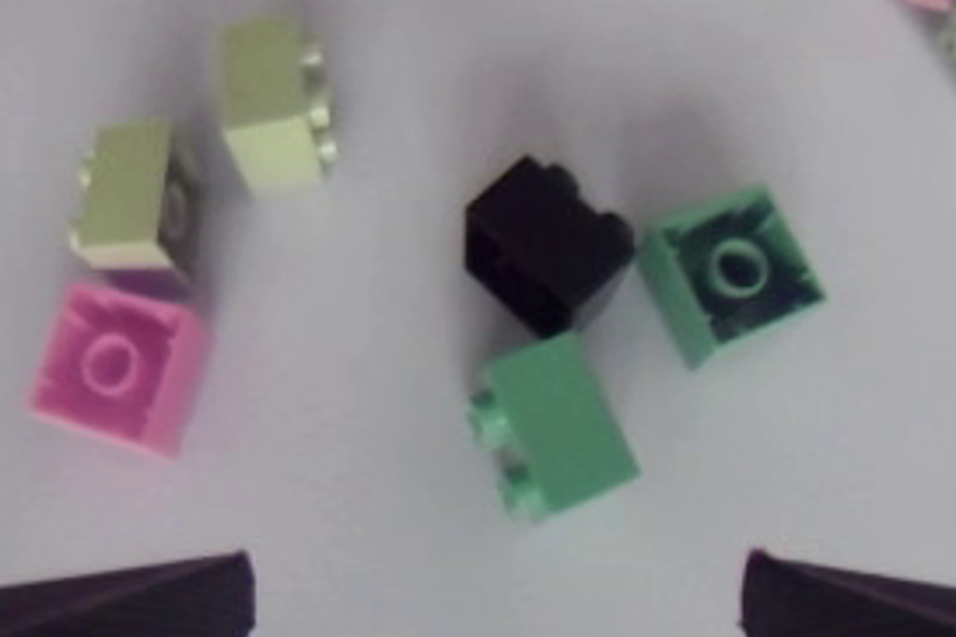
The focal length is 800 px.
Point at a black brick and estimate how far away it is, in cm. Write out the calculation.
Position in the image: (541, 236)
Endpoints: (483, 192), (597, 295)
Size in pixels = √((597 - 483)² + (295 - 192)²) = 154 px
Physical size ≈ 3.2 cm
Depth = focal length · physical size / size in pixels = 800 · 3.2 / 154 = 16.6 cm
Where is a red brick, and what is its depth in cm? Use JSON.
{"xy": [120, 362], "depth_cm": 16.1}
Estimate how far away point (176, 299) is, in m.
0.18
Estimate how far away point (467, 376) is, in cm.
18.3
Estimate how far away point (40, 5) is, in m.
0.21
